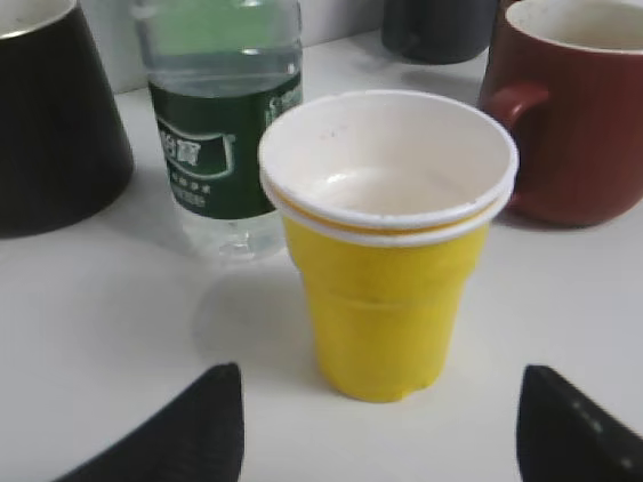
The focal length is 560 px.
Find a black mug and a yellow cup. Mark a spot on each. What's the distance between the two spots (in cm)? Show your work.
Black mug: at (51, 114), depth ≈ 23.8 cm
Yellow cup: at (383, 240), depth ≈ 12.9 cm
Offset in the image plane ≈ 14.7 cm
Depth offset = 23.8 - 12.9 = 10.9 cm
Straight-line distance = √(offset in the image plane² + depth offset²) = √(14.7² + 10.9²) = 18.3 cm
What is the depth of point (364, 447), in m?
0.171
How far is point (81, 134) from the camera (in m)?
0.252
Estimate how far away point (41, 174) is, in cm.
24.3
